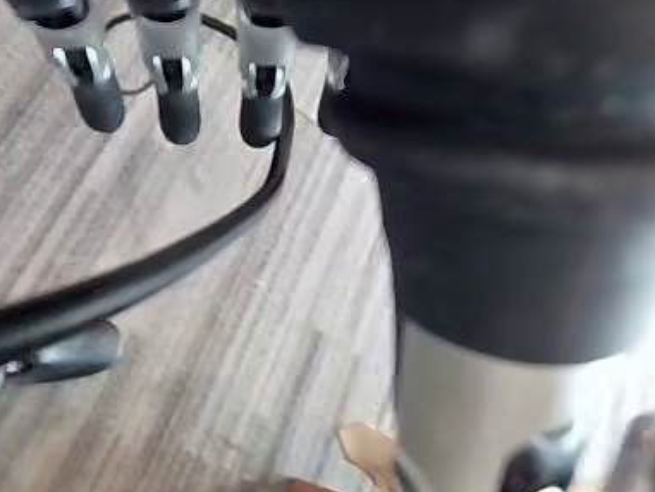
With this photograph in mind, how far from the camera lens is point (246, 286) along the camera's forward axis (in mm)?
630

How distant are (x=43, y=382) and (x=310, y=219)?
37.0cm

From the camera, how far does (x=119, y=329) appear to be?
0.539 m

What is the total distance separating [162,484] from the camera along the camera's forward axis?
54.0cm

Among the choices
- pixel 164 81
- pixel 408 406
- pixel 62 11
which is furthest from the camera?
pixel 164 81

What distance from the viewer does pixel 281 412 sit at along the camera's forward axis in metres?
0.628

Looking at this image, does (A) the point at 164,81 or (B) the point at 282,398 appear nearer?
(A) the point at 164,81

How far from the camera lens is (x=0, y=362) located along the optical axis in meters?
0.074

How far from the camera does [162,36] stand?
147 millimetres

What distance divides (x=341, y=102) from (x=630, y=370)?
3.563 ft

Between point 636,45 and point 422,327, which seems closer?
point 636,45

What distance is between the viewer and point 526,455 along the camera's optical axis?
0.428 feet

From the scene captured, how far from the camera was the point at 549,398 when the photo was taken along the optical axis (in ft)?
0.377

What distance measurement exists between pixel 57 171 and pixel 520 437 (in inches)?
20.99

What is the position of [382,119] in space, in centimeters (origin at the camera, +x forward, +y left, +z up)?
(6.1, -0.6, 1.5)

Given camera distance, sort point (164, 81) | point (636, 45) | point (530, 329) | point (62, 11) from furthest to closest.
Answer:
point (164, 81) > point (62, 11) > point (530, 329) > point (636, 45)

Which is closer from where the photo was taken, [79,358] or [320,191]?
[79,358]

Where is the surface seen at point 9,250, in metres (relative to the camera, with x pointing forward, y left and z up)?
(0.488, 0.322, -0.006)

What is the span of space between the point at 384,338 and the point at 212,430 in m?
0.265

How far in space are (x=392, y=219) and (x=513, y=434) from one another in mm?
74

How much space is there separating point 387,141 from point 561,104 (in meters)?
0.018

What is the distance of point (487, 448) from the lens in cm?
13.1

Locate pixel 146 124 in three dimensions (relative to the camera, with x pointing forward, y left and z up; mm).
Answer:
(588, 217, 145)
